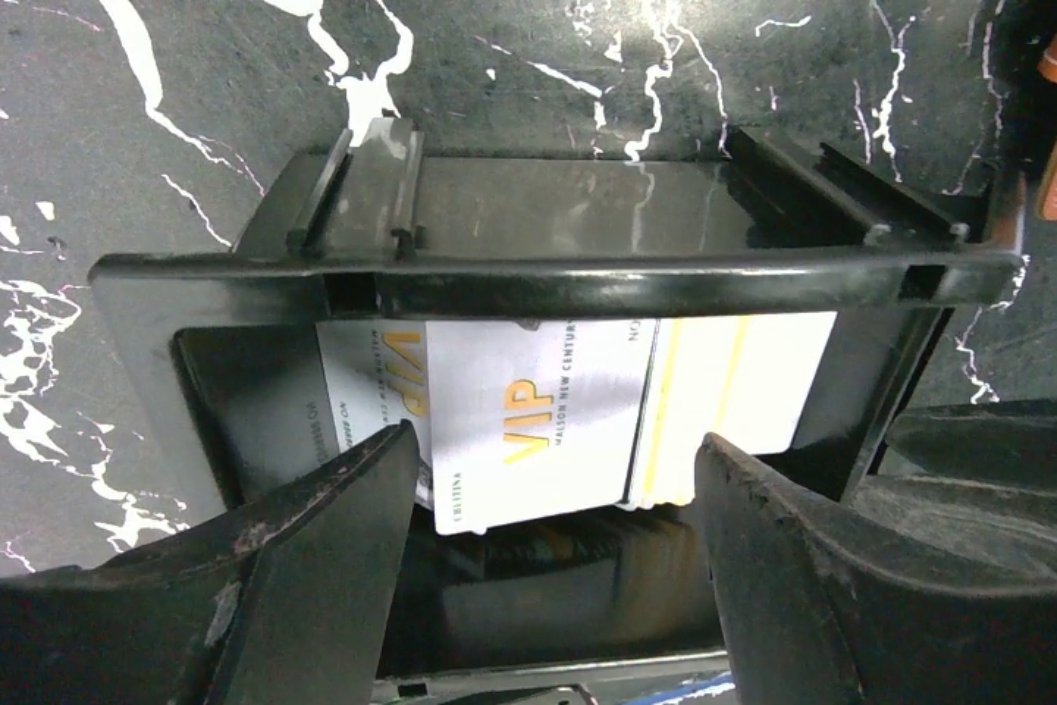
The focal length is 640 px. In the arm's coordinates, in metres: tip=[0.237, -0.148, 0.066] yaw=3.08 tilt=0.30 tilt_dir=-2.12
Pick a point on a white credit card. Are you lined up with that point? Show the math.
White credit card: at (535, 382)
Going straight down, the gripper lands at: (546, 412)
Error right in the image ≈ -0.003 m
Error up in the image ≈ 0.010 m
Image right, in the arm's axes = (cos(yaw), sin(yaw)) = (cos(3.08), sin(3.08)) = (-0.998, 0.062)
Image up, in the arm's axes = (-sin(yaw), cos(yaw)) = (-0.062, -0.998)
Move = error right · image right + error up · image up = -0.003 · (-0.998, 0.062) + 0.010 · (-0.062, -0.998) = (0.002, -0.010) m
Target = tip + move = (0.237, -0.148) + (0.002, -0.010) = (0.239, -0.158) m
Length of the move = √(0.002² + (-0.010)²) = 0.010 m
Lined up (within 0.02 m)? 0.010 < 0.02, so yes
